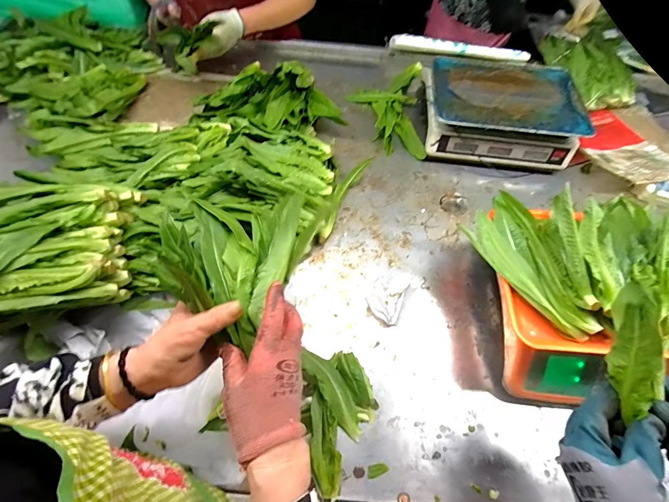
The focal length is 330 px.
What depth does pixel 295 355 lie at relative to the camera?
13.45 inches

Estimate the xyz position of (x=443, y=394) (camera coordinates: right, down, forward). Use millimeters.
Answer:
(170, 225, 515)

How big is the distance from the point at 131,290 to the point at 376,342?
0.408 meters

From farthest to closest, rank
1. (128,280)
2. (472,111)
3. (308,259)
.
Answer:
(472,111)
(308,259)
(128,280)

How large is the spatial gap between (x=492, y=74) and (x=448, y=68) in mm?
101

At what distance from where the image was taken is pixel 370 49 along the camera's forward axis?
974 millimetres

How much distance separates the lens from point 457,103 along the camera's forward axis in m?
0.726

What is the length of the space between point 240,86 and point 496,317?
28.73 inches

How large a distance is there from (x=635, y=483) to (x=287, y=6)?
1.073 meters

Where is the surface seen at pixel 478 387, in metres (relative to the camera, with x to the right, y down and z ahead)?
(0.229, 0.217, 0.523)

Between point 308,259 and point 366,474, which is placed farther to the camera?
point 308,259

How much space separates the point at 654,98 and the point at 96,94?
1.407 metres

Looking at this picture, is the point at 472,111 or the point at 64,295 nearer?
the point at 64,295

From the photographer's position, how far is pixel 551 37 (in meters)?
0.903

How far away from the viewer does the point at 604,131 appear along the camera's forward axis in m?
0.851

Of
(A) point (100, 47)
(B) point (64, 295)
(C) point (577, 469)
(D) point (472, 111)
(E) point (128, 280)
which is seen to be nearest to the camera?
(C) point (577, 469)

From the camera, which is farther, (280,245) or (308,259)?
(308,259)

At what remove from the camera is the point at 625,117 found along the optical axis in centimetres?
85.3

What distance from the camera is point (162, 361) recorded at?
1.063 feet

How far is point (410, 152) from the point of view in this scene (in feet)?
2.500

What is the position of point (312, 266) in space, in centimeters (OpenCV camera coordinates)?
(-4.1, 3.0, 61.8)

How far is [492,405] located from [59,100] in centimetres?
103.3

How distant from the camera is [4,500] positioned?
0.184m
